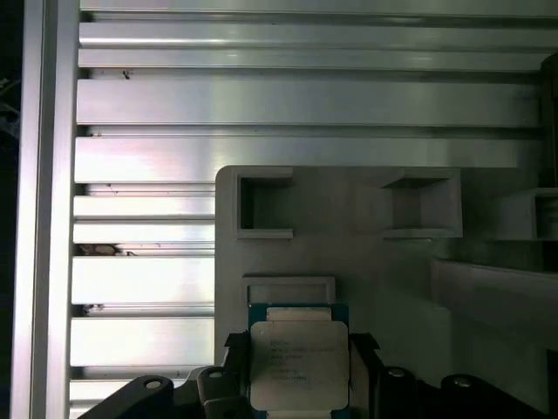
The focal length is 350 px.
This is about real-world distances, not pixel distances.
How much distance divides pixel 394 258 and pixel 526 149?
12.2cm

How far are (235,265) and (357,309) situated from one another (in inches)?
3.27

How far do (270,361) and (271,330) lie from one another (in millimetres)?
13

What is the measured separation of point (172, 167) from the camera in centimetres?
23.0

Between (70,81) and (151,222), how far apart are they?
11.1 cm

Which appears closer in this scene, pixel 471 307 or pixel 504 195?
pixel 471 307

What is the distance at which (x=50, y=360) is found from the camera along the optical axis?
22.1cm

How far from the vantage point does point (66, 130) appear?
0.754ft

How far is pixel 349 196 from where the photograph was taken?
22.6cm

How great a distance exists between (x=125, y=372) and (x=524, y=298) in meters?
0.230

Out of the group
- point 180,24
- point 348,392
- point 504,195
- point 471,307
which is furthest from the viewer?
point 180,24

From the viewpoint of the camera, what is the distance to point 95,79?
0.769 ft

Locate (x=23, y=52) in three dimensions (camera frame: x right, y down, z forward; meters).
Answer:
(-0.174, -0.110, 0.232)

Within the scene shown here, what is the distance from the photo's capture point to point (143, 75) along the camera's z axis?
235 millimetres

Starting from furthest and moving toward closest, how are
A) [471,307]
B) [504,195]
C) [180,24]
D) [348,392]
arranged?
[180,24], [504,195], [471,307], [348,392]

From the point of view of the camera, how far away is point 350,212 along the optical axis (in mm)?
225

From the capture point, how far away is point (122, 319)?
224 millimetres

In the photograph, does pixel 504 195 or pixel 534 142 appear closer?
pixel 504 195

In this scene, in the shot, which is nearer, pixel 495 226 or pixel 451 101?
pixel 495 226

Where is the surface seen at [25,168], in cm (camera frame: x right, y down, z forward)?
(-16.8, -3.0, 22.6)

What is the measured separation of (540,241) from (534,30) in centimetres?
14.9

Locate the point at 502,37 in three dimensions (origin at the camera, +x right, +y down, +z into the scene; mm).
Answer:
(159, -125, 242)

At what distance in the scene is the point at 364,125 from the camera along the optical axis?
0.236 meters
